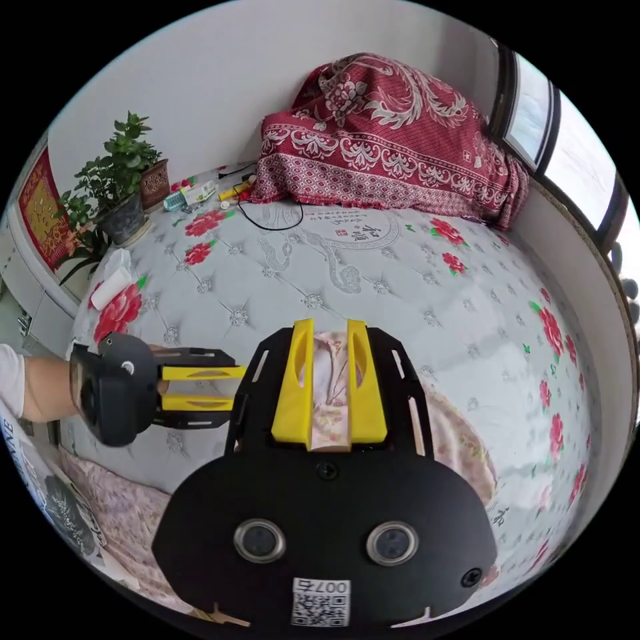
<question>Compute the norm of the vector from point x=390, y=290 to point x=477, y=301. Measure in cm. Number only.</question>
<answer>24.1</answer>
<question>From the camera, how far is point x=346, y=257 in cm? Number only.</question>
<answer>37.9</answer>
<question>Figure out whether point x=428, y=267 or point x=346, y=309 is nearer the camera.</question>
<answer>point x=346, y=309</answer>
<question>Tell me the distance between the camera and point x=477, y=301. Measure in cm. Number only.</question>
<answer>35.3</answer>
<question>How far away from the viewer does point x=455, y=234 sit in cm? Number only.</question>
<answer>48.6</answer>
<question>Which is farther away in this picture, point x=319, y=349 or point x=390, y=290?</question>
<answer>point x=390, y=290</answer>
